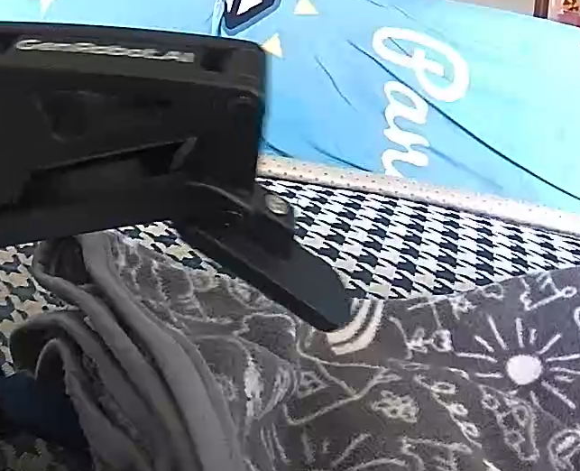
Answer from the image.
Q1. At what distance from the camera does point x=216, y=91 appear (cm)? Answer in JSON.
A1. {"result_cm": 12.1}

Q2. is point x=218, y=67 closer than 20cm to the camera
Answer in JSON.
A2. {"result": true}

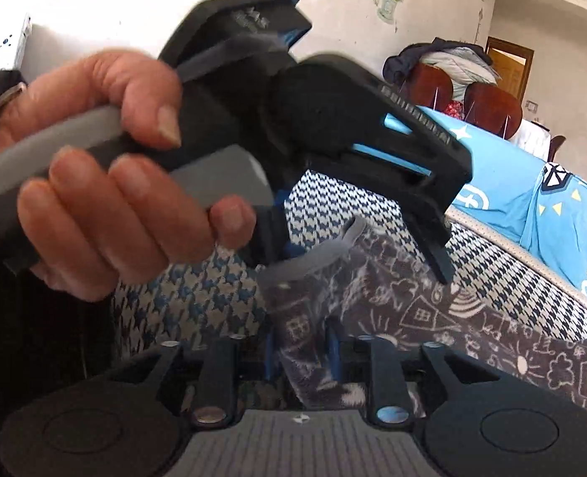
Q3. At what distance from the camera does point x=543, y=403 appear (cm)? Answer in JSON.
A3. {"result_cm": 4.6}

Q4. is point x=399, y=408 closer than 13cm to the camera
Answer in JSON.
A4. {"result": true}

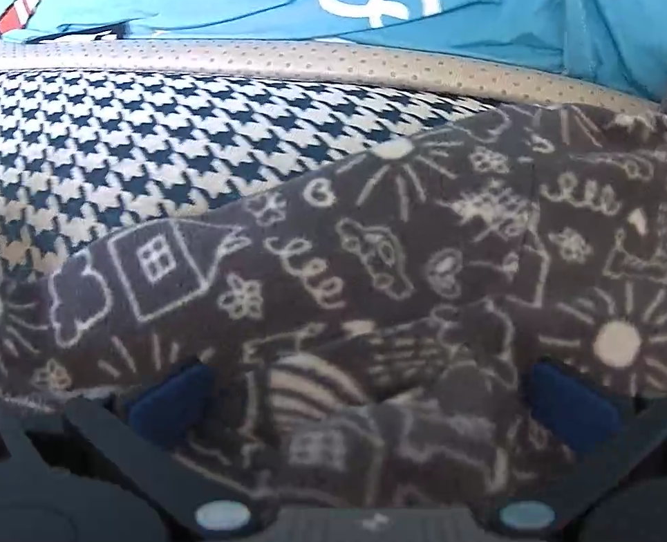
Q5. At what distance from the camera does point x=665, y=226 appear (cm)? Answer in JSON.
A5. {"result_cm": 18.5}

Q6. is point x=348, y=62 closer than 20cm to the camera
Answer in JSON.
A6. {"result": false}

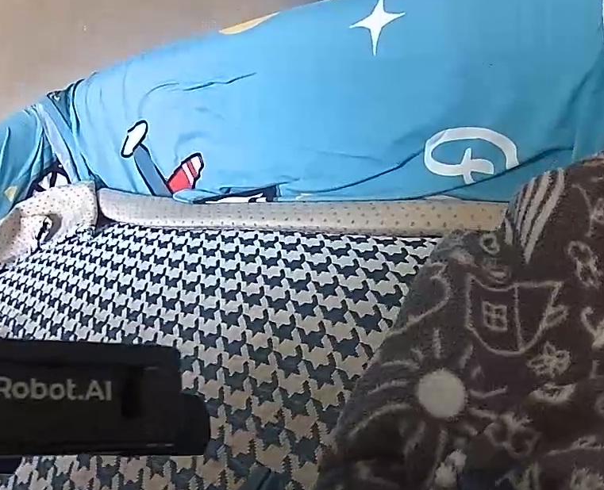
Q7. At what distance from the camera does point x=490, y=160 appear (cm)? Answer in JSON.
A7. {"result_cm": 39.6}

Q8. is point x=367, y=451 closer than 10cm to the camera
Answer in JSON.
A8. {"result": false}

